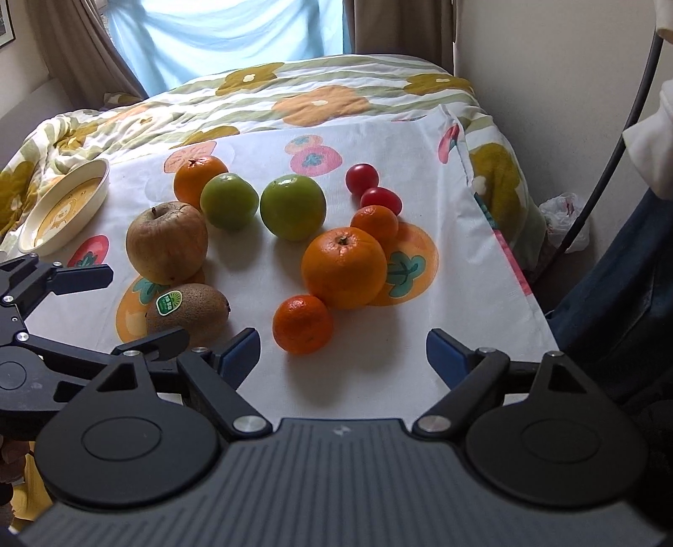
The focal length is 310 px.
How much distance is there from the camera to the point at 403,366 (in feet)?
0.610

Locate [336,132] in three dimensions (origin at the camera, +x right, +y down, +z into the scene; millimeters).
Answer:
(-4, -159, 375)

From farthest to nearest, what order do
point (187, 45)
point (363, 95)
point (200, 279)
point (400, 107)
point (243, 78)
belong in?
1. point (187, 45)
2. point (243, 78)
3. point (363, 95)
4. point (400, 107)
5. point (200, 279)

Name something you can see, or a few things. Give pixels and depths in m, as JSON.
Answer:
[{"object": "small mandarin", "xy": [303, 322], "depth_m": 0.181}, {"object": "flowered quilt", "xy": [294, 97], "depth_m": 0.877}, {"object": "kiwi", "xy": [187, 309], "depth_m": 0.187}]

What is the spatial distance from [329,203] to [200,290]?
0.143 metres

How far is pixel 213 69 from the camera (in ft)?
4.414

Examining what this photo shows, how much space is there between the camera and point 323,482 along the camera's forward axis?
42 millimetres

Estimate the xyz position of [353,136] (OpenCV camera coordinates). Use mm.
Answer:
(16, -150, 366)

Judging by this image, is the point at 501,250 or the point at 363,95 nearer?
the point at 501,250

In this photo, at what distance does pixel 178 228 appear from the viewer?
209 mm

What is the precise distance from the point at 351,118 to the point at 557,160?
569mm

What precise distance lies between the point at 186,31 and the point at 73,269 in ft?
5.448

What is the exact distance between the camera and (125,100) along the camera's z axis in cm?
128.1

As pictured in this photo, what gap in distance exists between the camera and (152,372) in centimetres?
7.5

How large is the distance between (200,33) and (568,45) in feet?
5.205

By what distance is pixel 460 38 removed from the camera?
1.035m

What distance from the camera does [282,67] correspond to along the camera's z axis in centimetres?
105.7

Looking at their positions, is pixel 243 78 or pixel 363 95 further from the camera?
pixel 243 78
